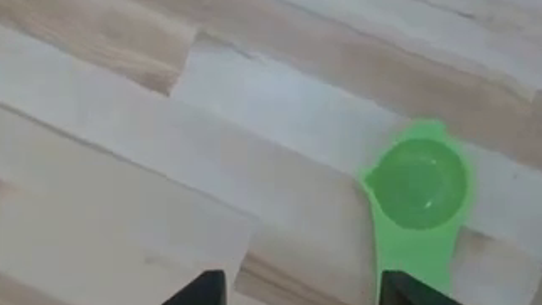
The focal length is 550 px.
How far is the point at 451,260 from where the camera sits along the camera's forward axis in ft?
1.015

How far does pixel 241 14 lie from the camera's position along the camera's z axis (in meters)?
0.332

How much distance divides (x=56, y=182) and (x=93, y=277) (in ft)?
0.202

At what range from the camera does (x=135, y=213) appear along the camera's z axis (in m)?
0.321

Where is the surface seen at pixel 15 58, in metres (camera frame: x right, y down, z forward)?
(-0.157, -0.058, 0.336)

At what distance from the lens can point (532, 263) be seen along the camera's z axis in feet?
1.008

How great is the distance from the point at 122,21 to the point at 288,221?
15.7cm

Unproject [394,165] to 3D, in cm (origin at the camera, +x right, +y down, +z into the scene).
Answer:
(6.7, 0.8, 30.1)

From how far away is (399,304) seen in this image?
9.1 cm

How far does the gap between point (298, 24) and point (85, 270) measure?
19.4 centimetres

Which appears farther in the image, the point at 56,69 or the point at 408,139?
the point at 56,69

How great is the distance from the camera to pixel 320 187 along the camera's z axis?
318 millimetres

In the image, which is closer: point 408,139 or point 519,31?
point 408,139

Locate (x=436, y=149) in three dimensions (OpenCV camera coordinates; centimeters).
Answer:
(8.9, -0.1, 29.6)

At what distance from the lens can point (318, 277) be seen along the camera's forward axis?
1.024ft

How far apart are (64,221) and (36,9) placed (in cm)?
13.2

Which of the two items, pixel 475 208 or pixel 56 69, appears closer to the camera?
pixel 475 208

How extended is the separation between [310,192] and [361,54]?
8.6 centimetres

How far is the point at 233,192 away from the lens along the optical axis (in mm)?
320

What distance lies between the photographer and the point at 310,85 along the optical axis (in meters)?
0.325

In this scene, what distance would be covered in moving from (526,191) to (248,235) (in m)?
0.160
